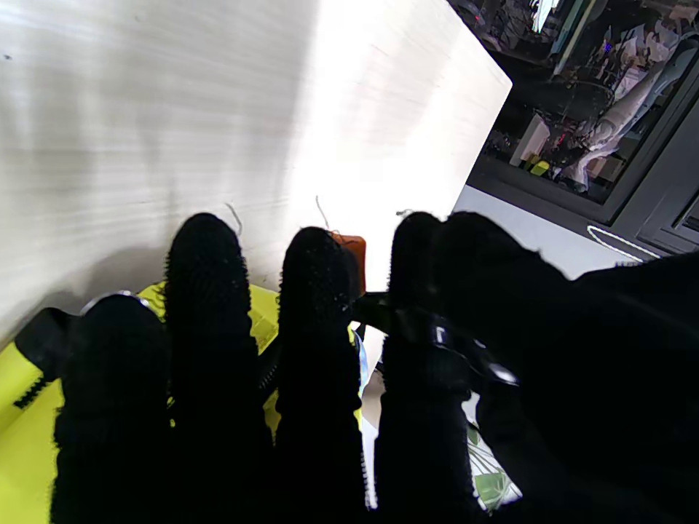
Input: The spot at (x=45, y=255) vs the spot at (x=180, y=173): is the first one farther from the camera? Yes or no?
Output: no
Input: Give me the range from the camera to the spot at (x=118, y=231). Give it in centimetres.
Output: 14.1
Input: Estimate how far from the lens the spot at (x=298, y=73) is. Give it in centimetres.
Output: 18.4
Input: The spot at (x=325, y=36) closer than 9 cm to the lens? Yes or no?
Output: no
Input: Which is further into the scene, the spot at (x=538, y=247) or the spot at (x=339, y=193)?
Output: spot at (x=538, y=247)
Input: How far are the spot at (x=180, y=173) and the spot at (x=118, y=231) from each other? Give it in centimetres.
Output: 3.1
